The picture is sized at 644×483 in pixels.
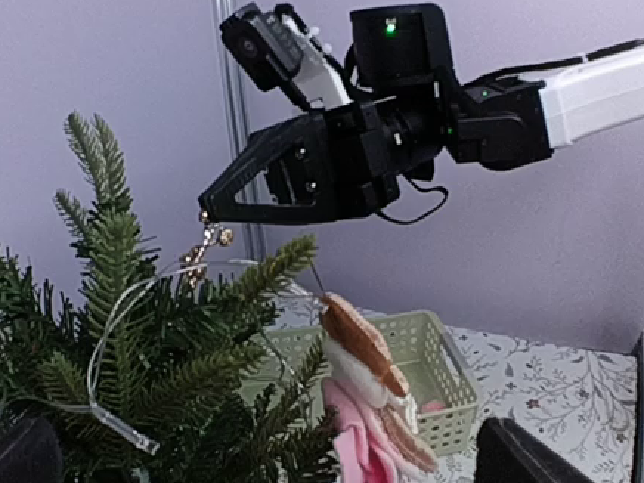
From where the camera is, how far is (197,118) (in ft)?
2.754

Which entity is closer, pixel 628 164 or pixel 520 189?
pixel 628 164

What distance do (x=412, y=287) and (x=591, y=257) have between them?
0.315 meters

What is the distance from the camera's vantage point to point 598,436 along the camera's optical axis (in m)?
0.530

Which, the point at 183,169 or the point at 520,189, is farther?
the point at 183,169

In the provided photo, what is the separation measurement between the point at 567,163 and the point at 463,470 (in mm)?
444

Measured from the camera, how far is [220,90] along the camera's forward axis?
0.881 m

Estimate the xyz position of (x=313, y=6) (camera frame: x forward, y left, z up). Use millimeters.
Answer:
(767, 7, 385)

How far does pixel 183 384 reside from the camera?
0.176 metres

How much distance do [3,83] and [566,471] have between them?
2.185ft

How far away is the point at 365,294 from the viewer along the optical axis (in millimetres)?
937

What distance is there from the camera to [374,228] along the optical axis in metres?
0.875

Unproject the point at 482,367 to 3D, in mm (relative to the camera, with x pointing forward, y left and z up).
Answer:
(691, -232, -182)

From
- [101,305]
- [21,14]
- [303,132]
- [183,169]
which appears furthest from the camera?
[183,169]

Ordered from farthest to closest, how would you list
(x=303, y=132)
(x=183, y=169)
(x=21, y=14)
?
(x=183, y=169) > (x=21, y=14) > (x=303, y=132)

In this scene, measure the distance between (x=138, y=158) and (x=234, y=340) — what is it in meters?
0.622

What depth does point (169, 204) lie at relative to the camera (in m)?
0.807

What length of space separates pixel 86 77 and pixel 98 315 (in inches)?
23.24

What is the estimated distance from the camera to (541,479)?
0.075 metres

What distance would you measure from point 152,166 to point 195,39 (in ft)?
0.786

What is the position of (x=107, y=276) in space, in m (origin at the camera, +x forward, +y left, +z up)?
(0.154, 0.070, -0.012)

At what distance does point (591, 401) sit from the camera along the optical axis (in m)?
0.590

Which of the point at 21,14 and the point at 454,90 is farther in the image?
the point at 21,14
